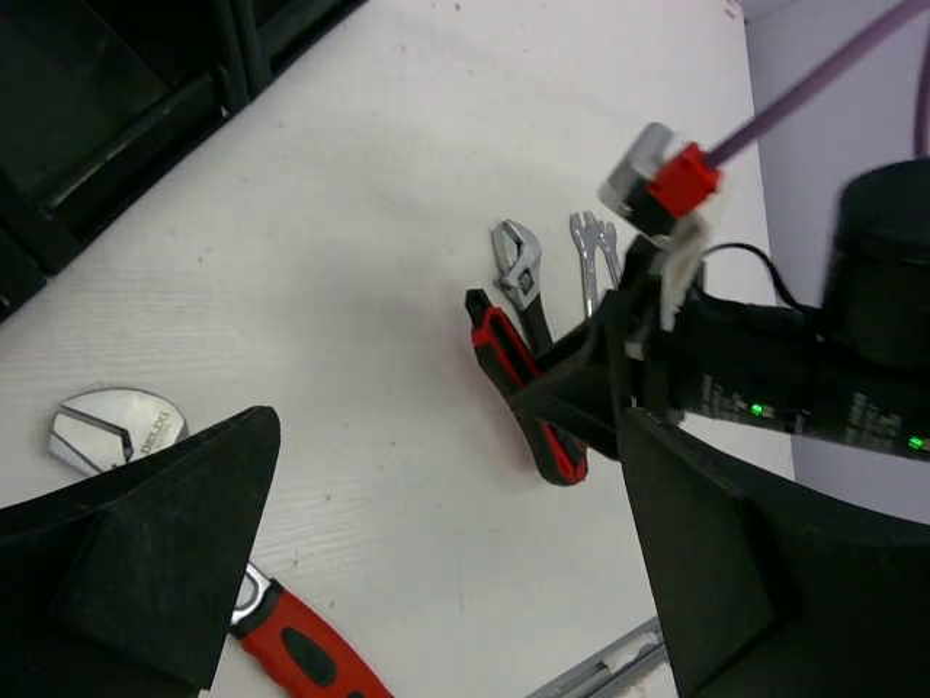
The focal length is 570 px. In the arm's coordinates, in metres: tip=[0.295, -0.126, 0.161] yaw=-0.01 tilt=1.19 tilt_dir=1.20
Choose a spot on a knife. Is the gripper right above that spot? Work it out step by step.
Knife: at (502, 346)
Going straight down, the gripper lands at: (231, 435)
Gap right in the image ~ 0.142 m
Gap up in the image ~ 0.053 m
Image right, in the arm's axes = (cos(yaw), sin(yaw)) = (cos(-0.01), sin(-0.01)) = (1.000, -0.010)
Image up, in the arm's axes = (-sin(yaw), cos(yaw)) = (0.010, 1.000)
Move = gap right * image right + gap up * image up = 0.142 * (1.000, -0.010) + 0.053 * (0.010, 1.000) = (0.143, 0.052) m
Target = tip + move = (0.295, -0.126) + (0.143, 0.052) = (0.438, -0.074) m
Distance to move = sqrt(0.143**2 + 0.052**2) = 0.152 m
Lined up (within 0.02 m)? 0.152 >= 0.02, so no
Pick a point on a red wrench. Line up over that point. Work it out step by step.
Red wrench: at (291, 640)
Going straight down, the gripper lands at: (231, 435)
Gap right in the image ~ 0.030 m
Gap up in the image ~ -0.097 m
Image right, in the arm's axes = (cos(yaw), sin(yaw)) = (cos(-0.01), sin(-0.01)) = (1.000, -0.010)
Image up, in the arm's axes = (-sin(yaw), cos(yaw)) = (0.010, 1.000)
Move = gap right * image right + gap up * image up = 0.030 * (1.000, -0.010) + (-0.097) * (0.010, 1.000) = (0.029, -0.097) m
Target = tip + move = (0.295, -0.126) + (0.029, -0.097) = (0.324, -0.223) m
Distance to move = sqrt(0.029**2 + (-0.097)**2) = 0.101 m
Already lined up (within 0.02 m)? 0.101 >= 0.02, so no
